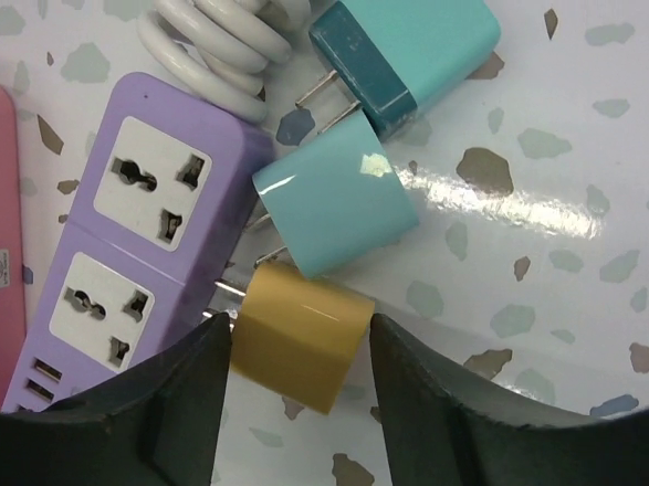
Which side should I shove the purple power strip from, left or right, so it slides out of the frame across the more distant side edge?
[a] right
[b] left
b
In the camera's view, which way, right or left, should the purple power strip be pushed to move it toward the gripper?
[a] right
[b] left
a
